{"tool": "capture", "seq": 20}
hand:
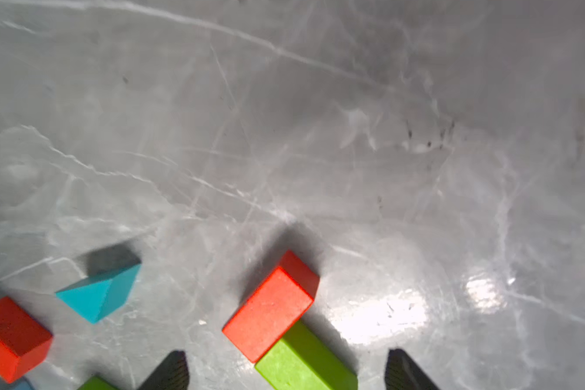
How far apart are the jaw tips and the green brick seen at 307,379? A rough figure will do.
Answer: 10 cm
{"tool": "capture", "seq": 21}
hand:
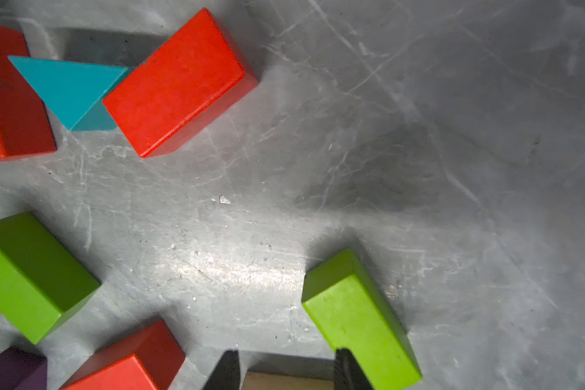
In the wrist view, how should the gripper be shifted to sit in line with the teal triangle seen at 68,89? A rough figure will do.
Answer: 9 cm left, 7 cm up
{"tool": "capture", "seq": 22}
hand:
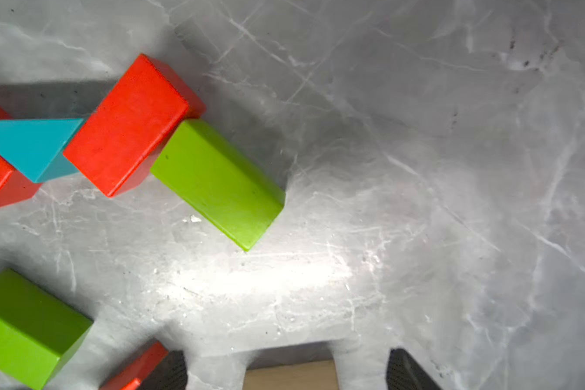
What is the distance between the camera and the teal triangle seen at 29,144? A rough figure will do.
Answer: 14 cm
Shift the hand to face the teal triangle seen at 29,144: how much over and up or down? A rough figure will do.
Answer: 12 cm left, 5 cm up
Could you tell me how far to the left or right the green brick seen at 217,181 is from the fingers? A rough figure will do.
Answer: 3 cm left
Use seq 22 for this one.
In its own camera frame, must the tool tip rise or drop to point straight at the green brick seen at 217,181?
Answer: Up
